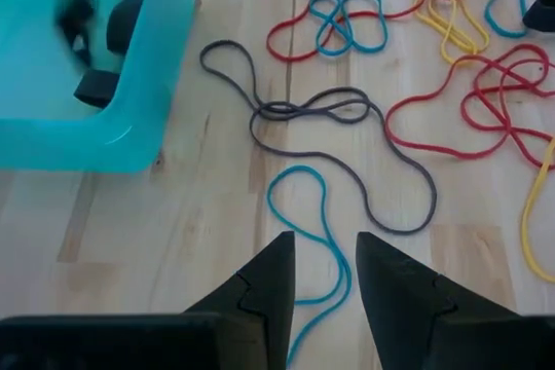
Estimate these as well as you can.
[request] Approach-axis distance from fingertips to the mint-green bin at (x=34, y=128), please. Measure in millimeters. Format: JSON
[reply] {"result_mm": 58}
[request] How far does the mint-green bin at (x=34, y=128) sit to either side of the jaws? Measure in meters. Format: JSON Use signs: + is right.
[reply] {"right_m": -0.134}
